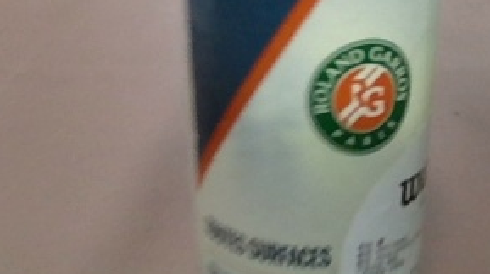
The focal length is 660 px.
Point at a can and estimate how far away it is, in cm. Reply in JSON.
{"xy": [309, 46], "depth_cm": 15.8}
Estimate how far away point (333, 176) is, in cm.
17.1
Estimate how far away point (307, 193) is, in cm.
17.3
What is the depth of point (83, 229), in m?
0.319
